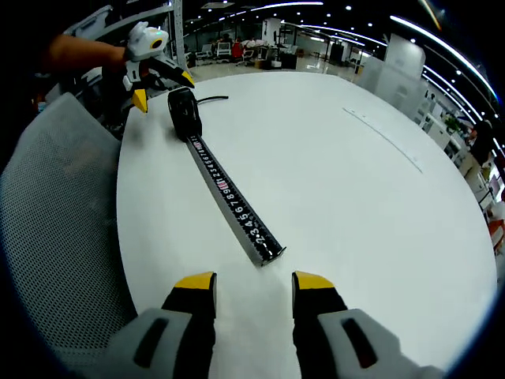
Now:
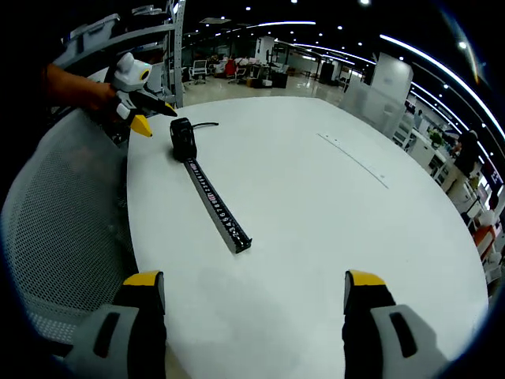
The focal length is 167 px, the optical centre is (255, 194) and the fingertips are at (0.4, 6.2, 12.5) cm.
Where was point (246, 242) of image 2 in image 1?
[277, 251]
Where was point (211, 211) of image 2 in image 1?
[221, 203]
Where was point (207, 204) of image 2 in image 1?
[215, 193]
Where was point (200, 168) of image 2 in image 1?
[207, 147]
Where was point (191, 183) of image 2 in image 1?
[195, 167]
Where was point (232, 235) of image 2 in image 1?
[255, 241]
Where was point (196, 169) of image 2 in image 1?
[202, 148]
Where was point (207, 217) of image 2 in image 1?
[217, 210]
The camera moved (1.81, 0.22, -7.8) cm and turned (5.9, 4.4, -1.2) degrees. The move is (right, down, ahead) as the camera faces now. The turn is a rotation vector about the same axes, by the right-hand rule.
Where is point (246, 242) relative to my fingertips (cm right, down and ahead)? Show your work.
In image 1: (277, 251)
Lens distortion: small
Without the rotation = (277, 251) rotated by (-5.9, -4.4, 1.2) degrees = (263, 271)
Shift in y = 271 - 242 = 29 px
Pixels from centre = 271 - 194 = 77 px
Depth = (focal length * move down - pixels from centre * move ahead) / shift = (167 * 0.22 - 77 * (-7.8)) / 29 = (36.74 - (-600.6)) / 29 = 637.34 / 29 = 22.0 cm
Right of the camera ≈ -1.1 cm
Down from the camera ≈ 6.5 cm
Offset = (right, down, depth) - fingertips = (-1.1, 6.5, 22.0) - (0.4, 6.2, 12.5) = (-1.5, 0.3, 9.5) cm
Between the fingers? no
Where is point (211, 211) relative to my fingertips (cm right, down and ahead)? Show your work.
In image 1: (221, 203)
Lens distortion: small
Without the rotation = (221, 203) rotated by (-5.9, -4.4, 1.2) degrees = (207, 220)
Shift in y = 220 - 211 = 9 px, too small to triangulate
Depth ≈ 25.7 cm
Right of the camera ≈ -7.0 cm
Down from the camera ≈ 2.6 cm
Offset = (right, down, depth) - fingertips = (-7.0, 2.6, 25.7) - (0.4, 6.2, 12.5) = (-7.4, -3.6, 13.2) cm
Between the fingers? no
